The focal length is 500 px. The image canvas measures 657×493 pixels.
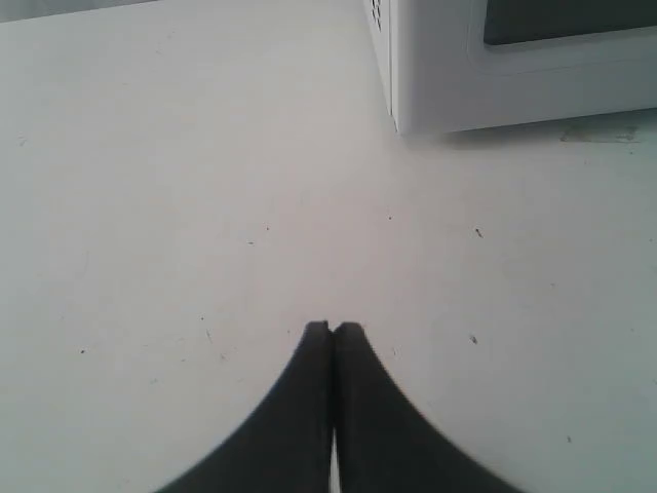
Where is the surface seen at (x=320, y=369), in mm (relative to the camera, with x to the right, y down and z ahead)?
(-1, 27, 92)

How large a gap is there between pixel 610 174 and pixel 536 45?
9.7cm

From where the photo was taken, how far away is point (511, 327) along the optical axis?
0.254 metres

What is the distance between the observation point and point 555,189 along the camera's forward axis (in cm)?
32.5

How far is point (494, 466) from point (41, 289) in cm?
26.3

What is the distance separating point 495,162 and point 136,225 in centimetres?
24.8

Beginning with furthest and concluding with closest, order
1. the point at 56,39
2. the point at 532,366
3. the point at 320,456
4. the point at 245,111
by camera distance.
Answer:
1. the point at 56,39
2. the point at 245,111
3. the point at 532,366
4. the point at 320,456

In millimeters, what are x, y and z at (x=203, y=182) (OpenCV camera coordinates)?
(-89, -30, 367)

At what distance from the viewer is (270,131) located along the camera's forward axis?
1.339 ft

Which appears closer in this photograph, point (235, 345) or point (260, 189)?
point (235, 345)

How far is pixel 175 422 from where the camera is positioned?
23.3cm

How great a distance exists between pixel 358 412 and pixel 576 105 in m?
0.324

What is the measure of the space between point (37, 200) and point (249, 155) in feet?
0.509

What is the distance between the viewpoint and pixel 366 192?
341 mm

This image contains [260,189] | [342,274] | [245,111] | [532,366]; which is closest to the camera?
[532,366]

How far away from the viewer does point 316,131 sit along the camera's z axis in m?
0.402

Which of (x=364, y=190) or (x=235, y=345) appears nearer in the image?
(x=235, y=345)

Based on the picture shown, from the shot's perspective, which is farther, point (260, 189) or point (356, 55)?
point (356, 55)

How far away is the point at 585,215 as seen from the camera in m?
0.305

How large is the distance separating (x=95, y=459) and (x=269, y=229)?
15.5cm

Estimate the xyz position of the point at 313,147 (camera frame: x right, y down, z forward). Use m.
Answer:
(-0.010, -0.059, 0.387)

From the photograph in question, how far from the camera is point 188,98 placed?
46.4cm

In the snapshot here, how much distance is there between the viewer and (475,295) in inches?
10.64
